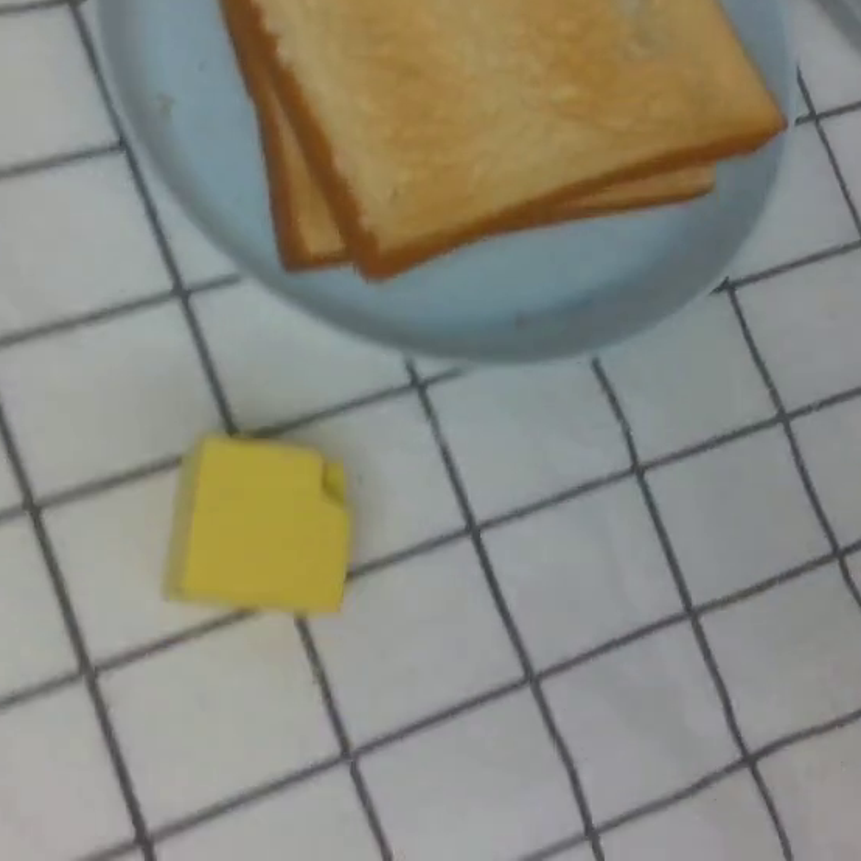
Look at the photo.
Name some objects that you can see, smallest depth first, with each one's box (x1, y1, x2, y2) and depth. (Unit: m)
- yellow block: [166, 437, 350, 612]; 0.296 m
- toasted bread slice: [224, 5, 715, 270]; 0.331 m

